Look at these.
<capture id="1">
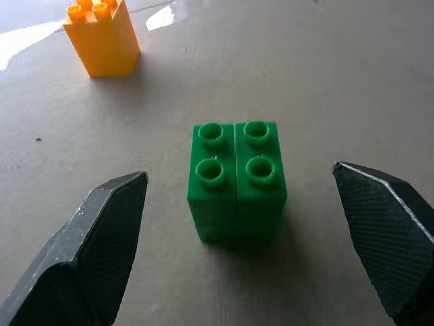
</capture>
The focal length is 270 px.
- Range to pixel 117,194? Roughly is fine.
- Around 3 inches
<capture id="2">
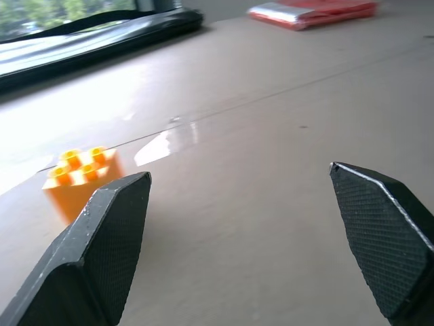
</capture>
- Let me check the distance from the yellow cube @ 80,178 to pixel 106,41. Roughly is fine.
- Around 15 inches
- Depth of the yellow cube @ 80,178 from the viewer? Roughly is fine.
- Around 6 inches
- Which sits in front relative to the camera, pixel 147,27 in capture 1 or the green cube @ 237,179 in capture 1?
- The green cube @ 237,179 in capture 1
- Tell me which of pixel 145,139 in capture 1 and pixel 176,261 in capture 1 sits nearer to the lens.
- Pixel 176,261 in capture 1
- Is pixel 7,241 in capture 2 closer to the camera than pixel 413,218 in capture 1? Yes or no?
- No
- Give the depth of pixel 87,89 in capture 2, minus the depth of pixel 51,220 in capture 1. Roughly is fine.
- 10 inches
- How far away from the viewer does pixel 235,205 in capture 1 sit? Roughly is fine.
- Around 4 inches
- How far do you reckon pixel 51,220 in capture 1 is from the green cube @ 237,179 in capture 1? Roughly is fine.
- Around 4 inches
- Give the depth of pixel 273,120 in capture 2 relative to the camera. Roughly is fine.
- Around 10 inches
